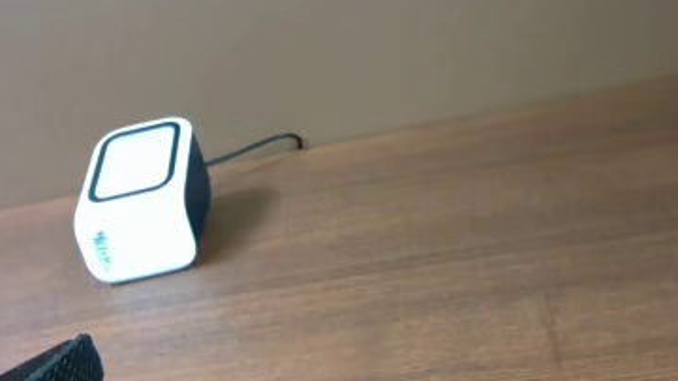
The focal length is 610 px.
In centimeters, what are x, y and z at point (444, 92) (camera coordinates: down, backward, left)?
(-9.8, -59.9, -10.6)

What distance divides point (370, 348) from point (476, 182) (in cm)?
18.6

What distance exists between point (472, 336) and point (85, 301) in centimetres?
30.8

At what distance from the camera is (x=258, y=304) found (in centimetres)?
43.1

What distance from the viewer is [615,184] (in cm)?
43.8

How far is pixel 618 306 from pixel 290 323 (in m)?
0.202

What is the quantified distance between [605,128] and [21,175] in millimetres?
601

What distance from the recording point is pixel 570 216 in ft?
1.383

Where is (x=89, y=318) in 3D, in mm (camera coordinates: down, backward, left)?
(93, -473, 182)

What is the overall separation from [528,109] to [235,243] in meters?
0.306

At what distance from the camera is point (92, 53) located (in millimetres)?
609

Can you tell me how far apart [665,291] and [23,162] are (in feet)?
2.067

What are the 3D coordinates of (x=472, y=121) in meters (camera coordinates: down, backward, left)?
(-0.069, -0.597, -0.134)

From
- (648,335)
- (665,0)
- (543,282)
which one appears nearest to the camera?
(648,335)

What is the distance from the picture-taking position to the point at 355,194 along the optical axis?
1.734ft

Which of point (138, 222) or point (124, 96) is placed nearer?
point (138, 222)

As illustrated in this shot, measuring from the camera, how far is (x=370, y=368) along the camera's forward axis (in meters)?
0.352

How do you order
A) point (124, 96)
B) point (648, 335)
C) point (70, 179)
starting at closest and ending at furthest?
point (648, 335) < point (124, 96) < point (70, 179)

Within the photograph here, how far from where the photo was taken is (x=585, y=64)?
571mm

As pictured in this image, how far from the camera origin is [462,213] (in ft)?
1.517

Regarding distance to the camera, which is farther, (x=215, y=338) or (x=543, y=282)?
(x=215, y=338)

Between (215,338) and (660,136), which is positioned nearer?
(215,338)

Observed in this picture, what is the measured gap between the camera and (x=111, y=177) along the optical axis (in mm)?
509
